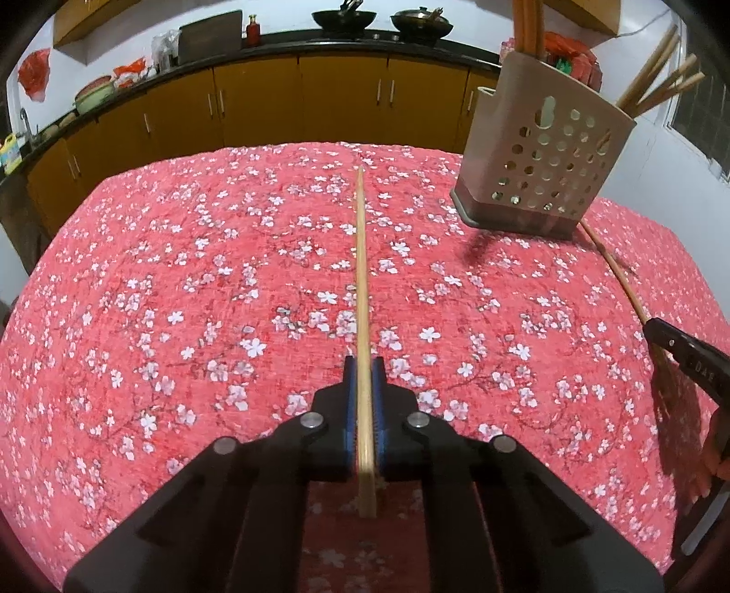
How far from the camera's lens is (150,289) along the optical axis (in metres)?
0.147

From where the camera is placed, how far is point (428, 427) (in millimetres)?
75

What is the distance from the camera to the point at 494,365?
13.5 cm

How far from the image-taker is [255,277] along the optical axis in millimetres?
161

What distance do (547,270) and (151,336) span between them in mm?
278

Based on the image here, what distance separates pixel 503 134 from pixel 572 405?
17.4 centimetres

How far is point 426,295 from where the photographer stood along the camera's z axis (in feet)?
0.527

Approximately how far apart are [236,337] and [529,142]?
221 millimetres

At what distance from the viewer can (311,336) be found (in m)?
0.139

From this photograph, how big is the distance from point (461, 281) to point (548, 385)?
0.277 feet

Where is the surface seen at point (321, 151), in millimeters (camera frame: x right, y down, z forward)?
(-46, -159, 273)

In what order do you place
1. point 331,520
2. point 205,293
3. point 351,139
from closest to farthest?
point 331,520 → point 205,293 → point 351,139

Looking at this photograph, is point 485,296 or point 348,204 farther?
point 348,204

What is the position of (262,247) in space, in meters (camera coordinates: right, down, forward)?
(-0.067, -0.033, 0.176)

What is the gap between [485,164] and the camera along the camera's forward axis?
0.170m

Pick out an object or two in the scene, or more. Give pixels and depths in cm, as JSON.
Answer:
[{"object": "holder", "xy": [542, 151], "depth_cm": 15.0}]

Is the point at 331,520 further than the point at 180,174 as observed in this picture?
No

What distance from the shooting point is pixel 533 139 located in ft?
0.471
